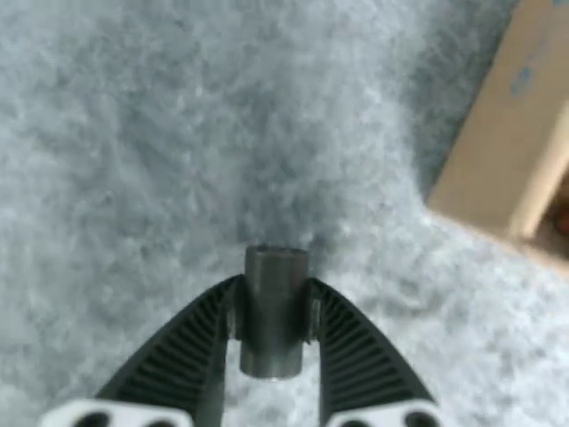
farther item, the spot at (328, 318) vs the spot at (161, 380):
the spot at (328, 318)
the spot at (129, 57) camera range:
0.122 m
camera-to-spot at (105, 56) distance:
0.122 m
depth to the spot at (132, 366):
0.084 m
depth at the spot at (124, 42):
0.122 m
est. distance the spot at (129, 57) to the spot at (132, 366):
0.090 m
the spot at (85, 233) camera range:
0.129 m
